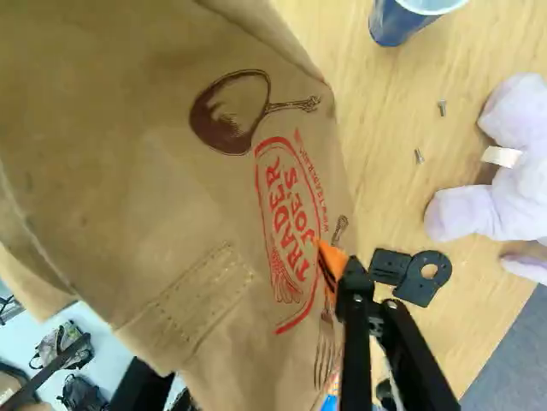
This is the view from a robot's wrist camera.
Of the pale lilac plush toy at pixel [514, 189] and point [381, 168], the one farther from the camera is point [381, 168].
Point [462, 122] lies at roughly 28.6 cm from the camera.
In this image, the depth of point [371, 56] is roughly 27.9 cm.
Point [462, 122] lies at a distance from the pale lilac plush toy at pixel [514, 189] of about 12.2 cm.
From the viewpoint of this photo, point [475, 211] is 26.0 cm away.
The Euclidean distance from point [381, 168] to point [501, 44] measures 21.5 cm.
From the lens, point [410, 34] is about 23.6 cm away.
